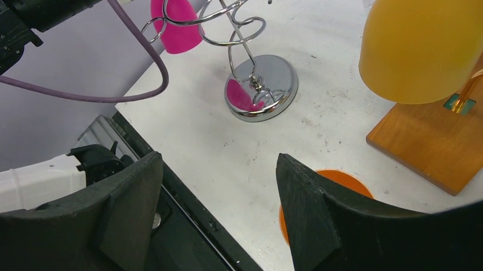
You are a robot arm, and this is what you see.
<question>How far off is the wooden block from the hand's fingertips?</question>
<answer>333 millimetres from the fingertips.</answer>
